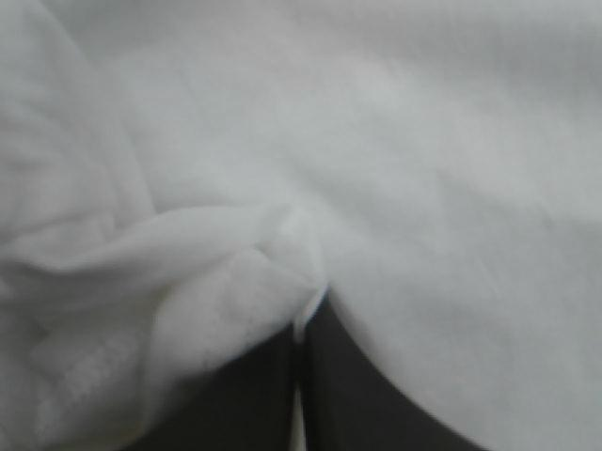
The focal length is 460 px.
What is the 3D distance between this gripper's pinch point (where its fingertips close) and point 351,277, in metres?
0.02

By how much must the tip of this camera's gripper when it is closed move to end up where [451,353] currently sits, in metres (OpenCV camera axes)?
(0.042, 0.011, 0.011)

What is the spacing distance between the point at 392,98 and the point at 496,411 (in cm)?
9.6

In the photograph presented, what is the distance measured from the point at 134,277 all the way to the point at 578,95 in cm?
11.8

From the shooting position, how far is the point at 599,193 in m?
0.13

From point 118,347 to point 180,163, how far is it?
0.142ft

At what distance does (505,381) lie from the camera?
135mm

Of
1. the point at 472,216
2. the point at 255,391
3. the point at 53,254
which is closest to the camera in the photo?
the point at 255,391

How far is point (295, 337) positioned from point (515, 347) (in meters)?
0.07

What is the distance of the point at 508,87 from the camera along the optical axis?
0.12 meters

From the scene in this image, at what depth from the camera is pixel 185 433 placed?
62 mm

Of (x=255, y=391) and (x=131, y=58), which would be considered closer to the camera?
(x=255, y=391)

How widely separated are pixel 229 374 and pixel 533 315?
0.09 m

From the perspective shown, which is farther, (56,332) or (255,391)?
(56,332)

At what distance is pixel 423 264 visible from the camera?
125mm

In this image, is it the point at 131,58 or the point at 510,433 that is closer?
the point at 131,58

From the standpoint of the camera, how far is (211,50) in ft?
0.35

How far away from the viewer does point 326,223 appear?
0.387ft

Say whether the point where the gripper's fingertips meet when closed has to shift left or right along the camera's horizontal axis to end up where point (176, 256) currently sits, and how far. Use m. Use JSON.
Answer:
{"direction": "left", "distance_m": 0.028}

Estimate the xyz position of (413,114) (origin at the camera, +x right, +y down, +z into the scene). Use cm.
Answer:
(2.9, -2.2, 11.7)

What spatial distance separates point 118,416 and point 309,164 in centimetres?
7.3

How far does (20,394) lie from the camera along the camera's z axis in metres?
0.11

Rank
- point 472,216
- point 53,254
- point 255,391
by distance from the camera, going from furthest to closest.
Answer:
point 472,216 > point 53,254 > point 255,391

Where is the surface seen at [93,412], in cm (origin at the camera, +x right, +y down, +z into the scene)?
(-4.5, 4.7, 10.4)

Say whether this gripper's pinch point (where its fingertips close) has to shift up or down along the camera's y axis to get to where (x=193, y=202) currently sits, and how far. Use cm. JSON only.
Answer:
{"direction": "up", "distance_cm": 3.2}

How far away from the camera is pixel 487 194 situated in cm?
12.3

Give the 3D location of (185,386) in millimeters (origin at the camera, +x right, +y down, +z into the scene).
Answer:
(-24, 40, 102)
